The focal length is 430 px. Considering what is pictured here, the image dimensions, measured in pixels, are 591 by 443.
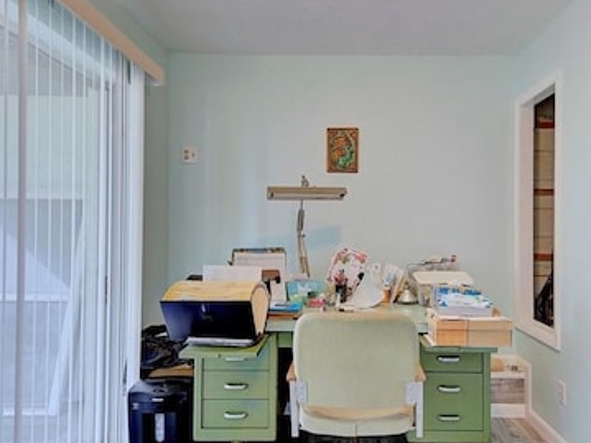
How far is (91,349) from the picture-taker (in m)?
2.01

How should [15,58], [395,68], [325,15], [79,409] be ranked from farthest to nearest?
[395,68] > [325,15] > [79,409] > [15,58]

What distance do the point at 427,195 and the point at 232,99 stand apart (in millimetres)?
1535

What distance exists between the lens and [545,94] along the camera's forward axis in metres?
2.59

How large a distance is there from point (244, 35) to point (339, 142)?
0.93 m

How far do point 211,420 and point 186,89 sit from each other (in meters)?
2.17

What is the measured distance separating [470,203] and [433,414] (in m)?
1.50

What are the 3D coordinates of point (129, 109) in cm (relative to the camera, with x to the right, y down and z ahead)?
(-84, -57, 229)

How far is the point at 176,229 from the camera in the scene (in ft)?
10.3

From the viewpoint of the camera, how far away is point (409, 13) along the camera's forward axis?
2381mm

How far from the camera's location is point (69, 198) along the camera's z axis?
1856mm

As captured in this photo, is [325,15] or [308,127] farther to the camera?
[308,127]

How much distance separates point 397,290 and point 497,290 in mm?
880

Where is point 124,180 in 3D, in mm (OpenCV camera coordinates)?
(-854, -209, 2274)

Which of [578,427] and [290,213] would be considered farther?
[290,213]

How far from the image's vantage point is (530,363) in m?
2.68

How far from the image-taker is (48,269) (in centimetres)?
176

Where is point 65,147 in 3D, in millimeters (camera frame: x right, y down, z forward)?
(-924, -301, 1841)

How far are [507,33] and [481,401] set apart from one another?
2.16 m

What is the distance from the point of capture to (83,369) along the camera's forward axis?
1973mm

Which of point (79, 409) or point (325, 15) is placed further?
point (325, 15)

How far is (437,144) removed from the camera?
118 inches

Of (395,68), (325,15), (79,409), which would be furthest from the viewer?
(395,68)
